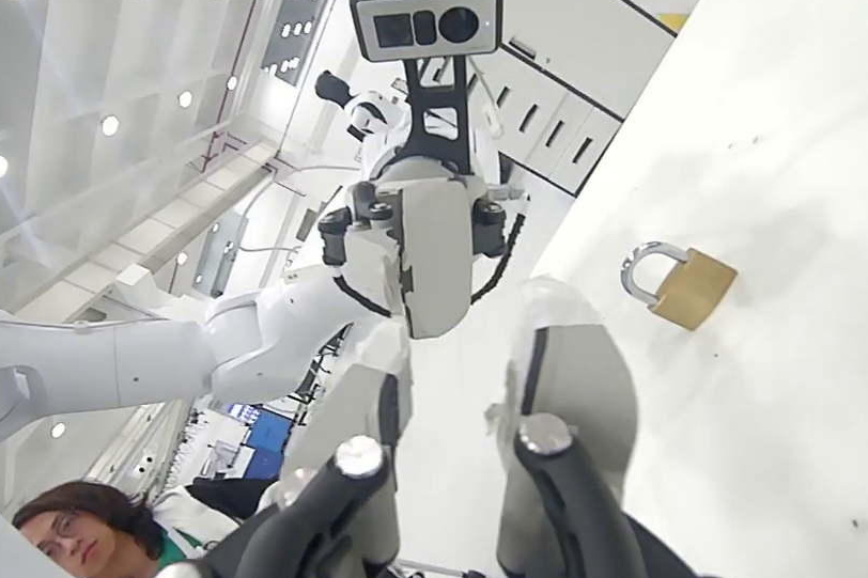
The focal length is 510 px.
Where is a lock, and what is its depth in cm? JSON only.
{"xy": [684, 284], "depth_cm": 30.3}
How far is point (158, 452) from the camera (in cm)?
508.3
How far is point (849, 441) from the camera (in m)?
0.201
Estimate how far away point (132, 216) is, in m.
5.548
